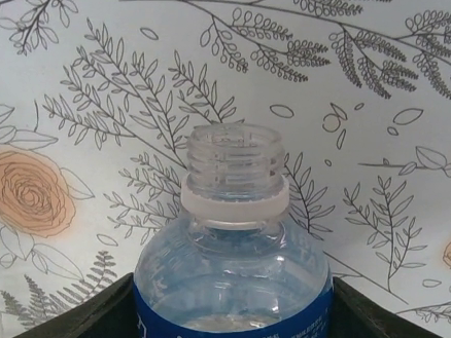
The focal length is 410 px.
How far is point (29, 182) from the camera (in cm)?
15.9
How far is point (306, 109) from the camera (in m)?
0.130
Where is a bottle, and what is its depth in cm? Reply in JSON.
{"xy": [234, 280], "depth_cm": 11.5}
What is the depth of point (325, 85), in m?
0.125
